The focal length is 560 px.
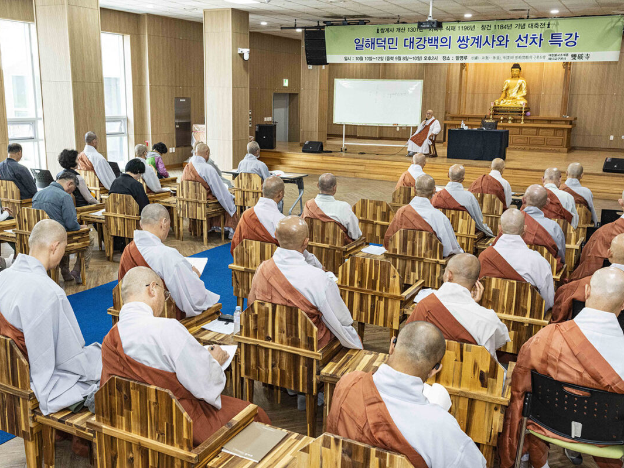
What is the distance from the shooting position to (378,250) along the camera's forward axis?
16.8 ft

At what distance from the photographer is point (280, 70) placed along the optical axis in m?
17.7

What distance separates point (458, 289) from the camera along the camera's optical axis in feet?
9.48

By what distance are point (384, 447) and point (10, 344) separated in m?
1.78

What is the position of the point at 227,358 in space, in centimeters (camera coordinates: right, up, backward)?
(-43, -63, -286)

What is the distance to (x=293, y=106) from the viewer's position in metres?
18.6

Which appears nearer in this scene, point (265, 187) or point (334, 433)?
point (334, 433)

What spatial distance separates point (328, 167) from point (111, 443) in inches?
481

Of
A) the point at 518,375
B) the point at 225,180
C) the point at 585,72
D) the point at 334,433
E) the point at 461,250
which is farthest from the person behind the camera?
the point at 585,72

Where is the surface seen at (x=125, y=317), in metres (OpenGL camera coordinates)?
(-0.78, -0.35, -2.36)

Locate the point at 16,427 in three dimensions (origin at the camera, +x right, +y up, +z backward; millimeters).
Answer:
(-1447, -951, -2763)

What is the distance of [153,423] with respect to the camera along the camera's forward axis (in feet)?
7.16

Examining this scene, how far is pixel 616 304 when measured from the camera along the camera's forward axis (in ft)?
8.52

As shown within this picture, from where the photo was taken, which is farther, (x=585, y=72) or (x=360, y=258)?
(x=585, y=72)

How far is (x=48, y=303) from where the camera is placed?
107 inches

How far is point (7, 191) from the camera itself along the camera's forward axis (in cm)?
689

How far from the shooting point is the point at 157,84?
13952 millimetres

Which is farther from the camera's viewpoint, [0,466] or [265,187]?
[265,187]

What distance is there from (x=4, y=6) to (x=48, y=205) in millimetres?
7286

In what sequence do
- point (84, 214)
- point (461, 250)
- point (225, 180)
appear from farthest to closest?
1. point (225, 180)
2. point (84, 214)
3. point (461, 250)

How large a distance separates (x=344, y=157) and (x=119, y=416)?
12.2 metres

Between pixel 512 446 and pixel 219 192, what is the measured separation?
5739 millimetres

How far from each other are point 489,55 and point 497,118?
614cm
